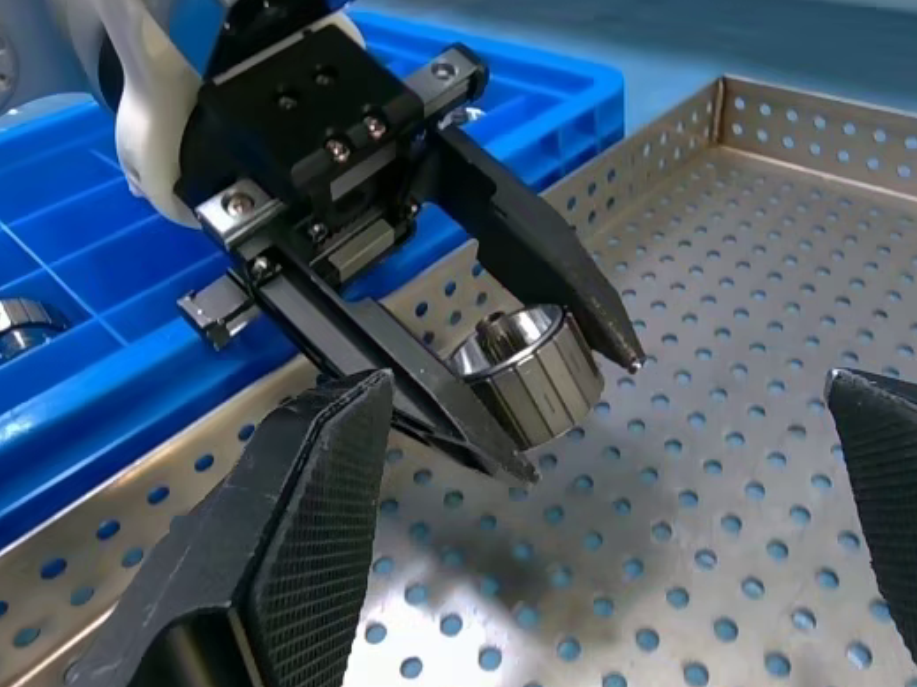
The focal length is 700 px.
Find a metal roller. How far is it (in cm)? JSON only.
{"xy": [527, 362], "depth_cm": 15.4}
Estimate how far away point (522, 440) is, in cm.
16.1
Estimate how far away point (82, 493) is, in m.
0.19
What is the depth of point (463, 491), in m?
0.22
